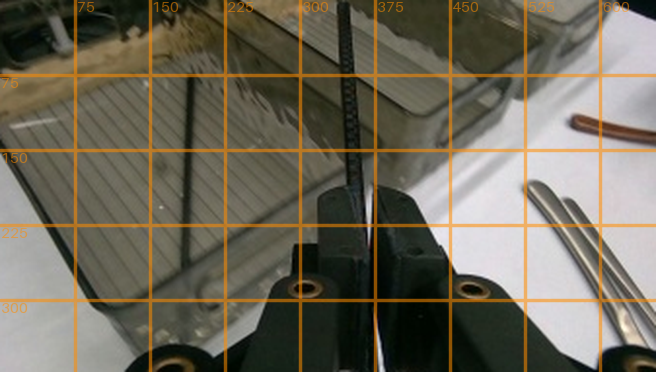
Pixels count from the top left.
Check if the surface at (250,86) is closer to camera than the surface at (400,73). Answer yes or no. Yes
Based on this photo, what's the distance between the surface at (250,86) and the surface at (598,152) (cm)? Somewhere around 28.9 cm.
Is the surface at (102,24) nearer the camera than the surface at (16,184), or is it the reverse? The surface at (16,184) is closer.
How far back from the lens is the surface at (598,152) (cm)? 35.2 cm or so.
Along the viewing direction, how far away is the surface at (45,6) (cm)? Estimated at 30.4 cm.
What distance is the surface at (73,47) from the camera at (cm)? Roughly 33.1 cm.
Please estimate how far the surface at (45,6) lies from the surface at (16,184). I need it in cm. Approximately 13.0 cm.
